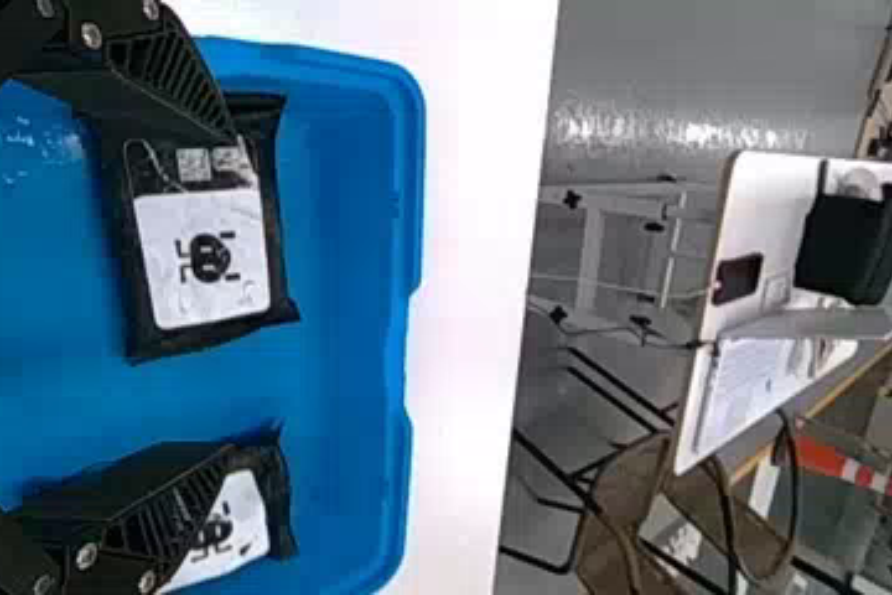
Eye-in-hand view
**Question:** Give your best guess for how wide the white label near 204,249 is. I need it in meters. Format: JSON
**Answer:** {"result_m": 0.057}

